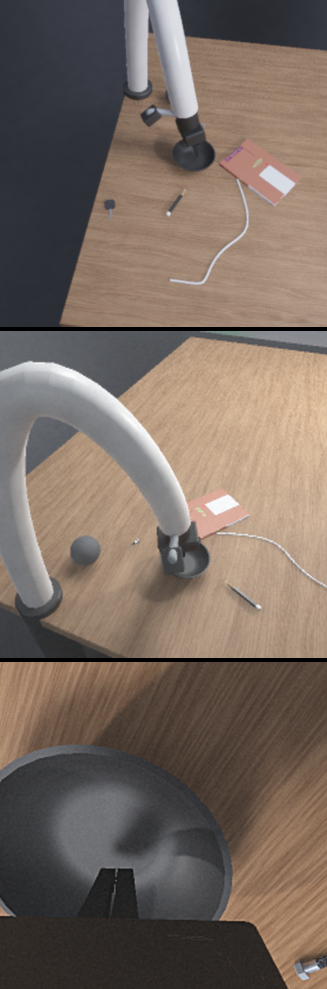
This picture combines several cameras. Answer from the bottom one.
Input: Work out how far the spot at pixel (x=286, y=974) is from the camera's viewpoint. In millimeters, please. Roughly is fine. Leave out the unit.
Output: 215
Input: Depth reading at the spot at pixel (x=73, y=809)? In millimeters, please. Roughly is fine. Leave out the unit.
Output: 172
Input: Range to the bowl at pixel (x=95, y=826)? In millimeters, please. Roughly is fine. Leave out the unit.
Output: 175
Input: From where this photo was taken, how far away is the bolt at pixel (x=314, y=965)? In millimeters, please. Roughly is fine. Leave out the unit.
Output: 199
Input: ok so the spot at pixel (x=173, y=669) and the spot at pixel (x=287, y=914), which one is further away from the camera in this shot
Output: spot at pixel (x=287, y=914)
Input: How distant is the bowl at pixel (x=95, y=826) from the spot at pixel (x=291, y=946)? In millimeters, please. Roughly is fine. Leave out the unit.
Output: 125
